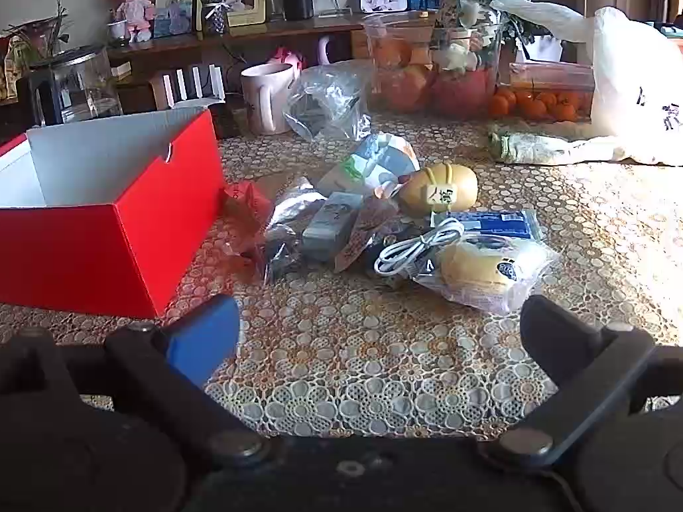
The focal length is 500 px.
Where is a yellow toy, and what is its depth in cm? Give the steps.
Position in the image: (446, 187)
Endpoints: (397, 194), (477, 182)
Apparent size = √((477 − 397)² + (194 − 182)²) = 81 px
Physical size ≈ 7.8 cm
Distance from the camera = focal length × physical size / apparent size = 500 × 7.8 / 81 = 48.1 cm
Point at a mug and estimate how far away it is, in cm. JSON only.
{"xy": [267, 97], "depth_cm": 67.8}
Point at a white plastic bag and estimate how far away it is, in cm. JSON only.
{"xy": [638, 91], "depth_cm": 55.8}
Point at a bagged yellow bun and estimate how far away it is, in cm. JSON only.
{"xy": [486, 270], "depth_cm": 33.3}
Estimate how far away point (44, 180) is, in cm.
53.4
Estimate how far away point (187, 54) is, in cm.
197.4
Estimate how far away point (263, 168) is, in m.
0.621
